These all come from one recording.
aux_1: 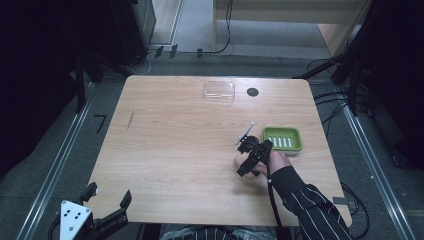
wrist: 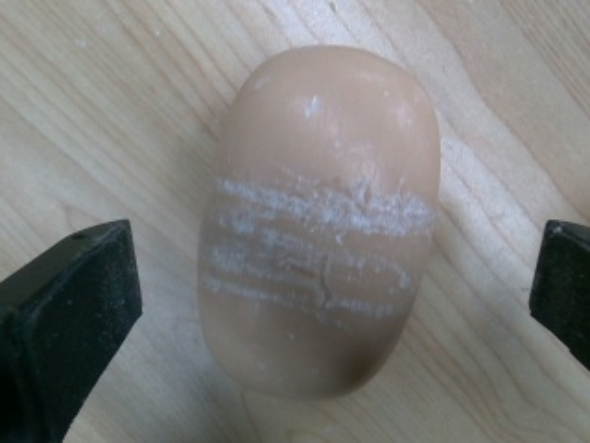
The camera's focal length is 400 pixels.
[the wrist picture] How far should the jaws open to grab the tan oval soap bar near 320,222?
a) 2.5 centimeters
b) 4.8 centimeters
b
